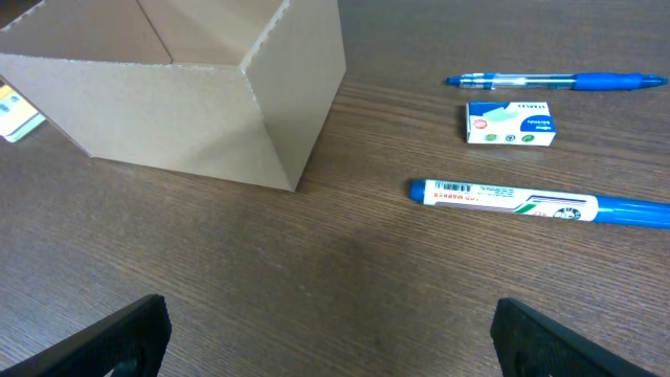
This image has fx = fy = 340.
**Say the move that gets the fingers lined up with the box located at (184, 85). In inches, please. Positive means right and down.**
-2.9, -1.9

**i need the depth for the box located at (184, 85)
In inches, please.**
6.7

